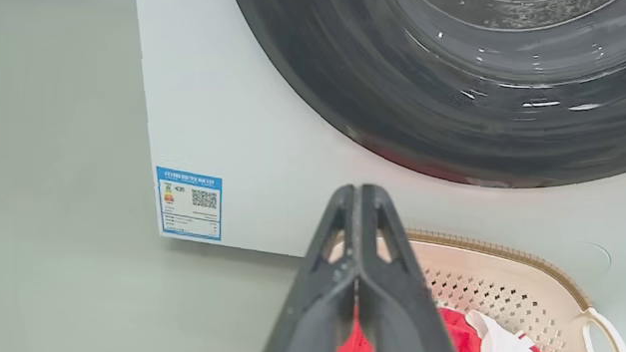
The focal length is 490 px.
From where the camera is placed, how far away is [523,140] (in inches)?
16.92

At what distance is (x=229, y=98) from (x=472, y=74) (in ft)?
0.74

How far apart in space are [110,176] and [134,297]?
8.40 inches

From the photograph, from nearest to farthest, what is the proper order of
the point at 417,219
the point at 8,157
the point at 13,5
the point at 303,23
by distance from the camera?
the point at 303,23 < the point at 417,219 < the point at 8,157 < the point at 13,5

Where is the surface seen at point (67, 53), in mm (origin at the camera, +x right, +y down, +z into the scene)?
(-453, -229, 930)

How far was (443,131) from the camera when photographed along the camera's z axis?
0.43 meters

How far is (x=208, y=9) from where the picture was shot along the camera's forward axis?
409 mm

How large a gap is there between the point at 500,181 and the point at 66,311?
498mm

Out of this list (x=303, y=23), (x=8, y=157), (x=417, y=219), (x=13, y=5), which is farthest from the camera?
(x=13, y=5)

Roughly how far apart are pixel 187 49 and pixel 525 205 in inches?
14.94

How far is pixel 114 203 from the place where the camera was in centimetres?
68.8

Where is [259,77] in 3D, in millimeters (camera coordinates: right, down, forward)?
(-47, -90, 445)

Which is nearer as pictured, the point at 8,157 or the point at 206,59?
the point at 206,59

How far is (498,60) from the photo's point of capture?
412 mm

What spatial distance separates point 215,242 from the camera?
2.035ft

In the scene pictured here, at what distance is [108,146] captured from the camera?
770 millimetres

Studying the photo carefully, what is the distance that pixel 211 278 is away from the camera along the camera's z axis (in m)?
0.63

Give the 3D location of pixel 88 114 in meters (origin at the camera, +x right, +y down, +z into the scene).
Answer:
(-0.364, -0.101, 0.817)

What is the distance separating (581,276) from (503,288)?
14.9 centimetres

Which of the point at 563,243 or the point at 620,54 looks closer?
the point at 620,54

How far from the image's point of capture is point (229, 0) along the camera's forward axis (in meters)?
0.40

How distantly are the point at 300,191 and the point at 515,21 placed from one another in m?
0.28

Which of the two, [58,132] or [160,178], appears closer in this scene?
[160,178]
